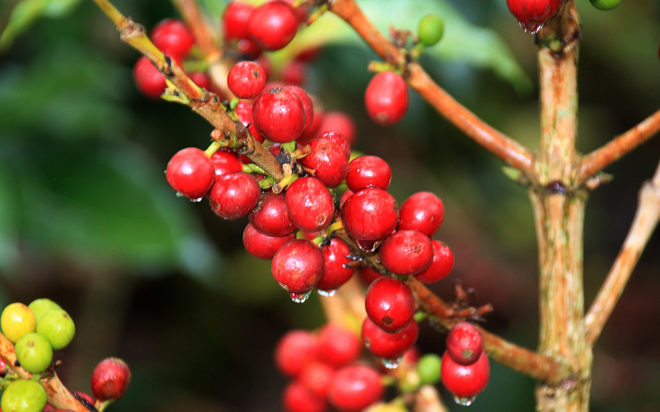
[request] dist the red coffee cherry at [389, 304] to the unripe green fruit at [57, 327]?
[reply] 9.5 centimetres.
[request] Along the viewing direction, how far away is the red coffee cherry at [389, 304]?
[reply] 25.5 centimetres.
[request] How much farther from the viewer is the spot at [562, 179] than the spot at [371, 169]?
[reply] 4.6 centimetres.
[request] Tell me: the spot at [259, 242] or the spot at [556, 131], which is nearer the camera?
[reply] The spot at [259, 242].
